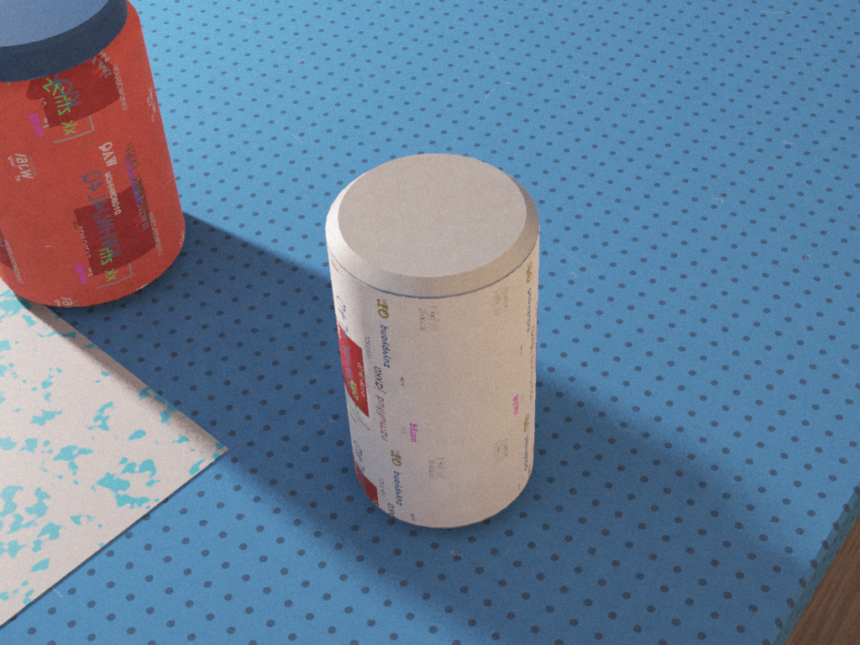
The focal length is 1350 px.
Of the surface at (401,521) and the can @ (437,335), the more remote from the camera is the surface at (401,521).
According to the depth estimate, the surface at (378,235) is 40.8 cm from the camera.
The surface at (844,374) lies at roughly 52.4 cm from the camera.
